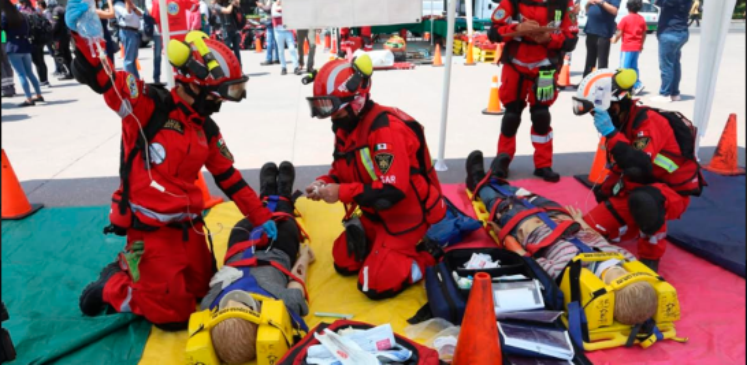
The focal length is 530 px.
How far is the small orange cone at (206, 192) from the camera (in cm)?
475.0
